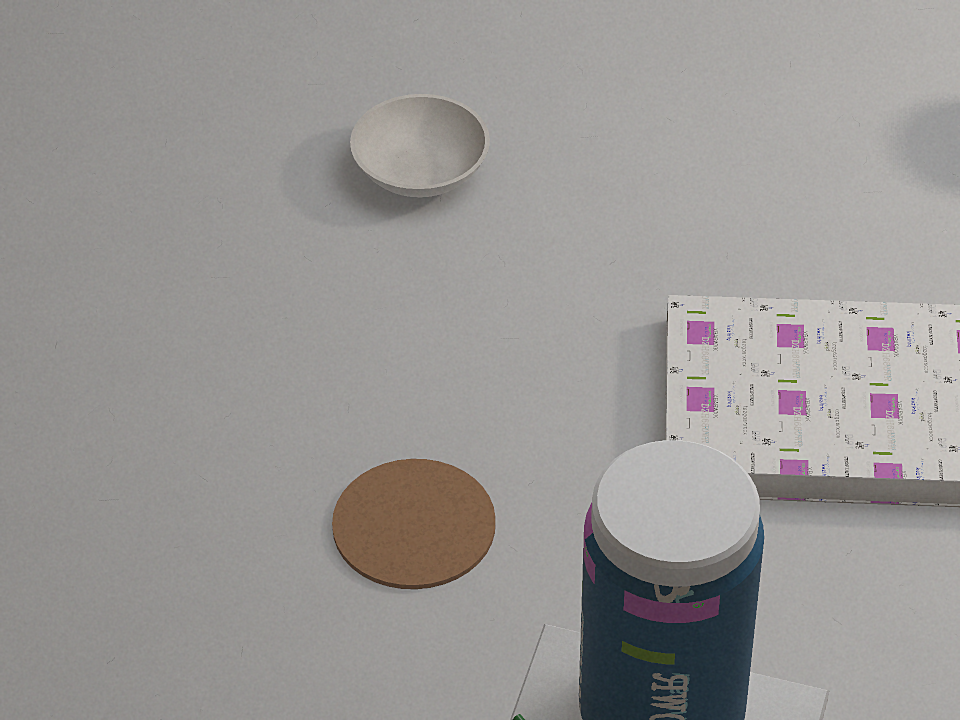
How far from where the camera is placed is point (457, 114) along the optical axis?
1.836m

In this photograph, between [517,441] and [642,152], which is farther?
[642,152]

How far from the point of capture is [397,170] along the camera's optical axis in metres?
1.826

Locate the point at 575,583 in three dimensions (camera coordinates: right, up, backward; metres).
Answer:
(0.055, -0.128, -1.598)

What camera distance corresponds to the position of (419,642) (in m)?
1.571

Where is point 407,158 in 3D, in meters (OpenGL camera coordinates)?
(-0.047, 0.132, -1.833)

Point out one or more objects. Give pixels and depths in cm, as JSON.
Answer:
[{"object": "coaster", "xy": [414, 523], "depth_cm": 162.4}, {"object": "jar", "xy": [669, 586], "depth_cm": 110.9}]

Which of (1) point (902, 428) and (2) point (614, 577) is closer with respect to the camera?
(2) point (614, 577)

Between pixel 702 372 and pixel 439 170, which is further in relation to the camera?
pixel 439 170

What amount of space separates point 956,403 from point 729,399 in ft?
0.440

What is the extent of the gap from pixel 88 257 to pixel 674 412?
0.396 meters

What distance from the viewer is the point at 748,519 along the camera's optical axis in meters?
1.112

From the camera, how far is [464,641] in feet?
5.154

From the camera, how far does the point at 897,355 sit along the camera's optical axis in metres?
1.684

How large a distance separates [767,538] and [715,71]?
0.407 metres

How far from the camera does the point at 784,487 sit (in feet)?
5.355

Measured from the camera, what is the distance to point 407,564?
5.260 feet

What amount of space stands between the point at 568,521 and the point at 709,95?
1.256 ft
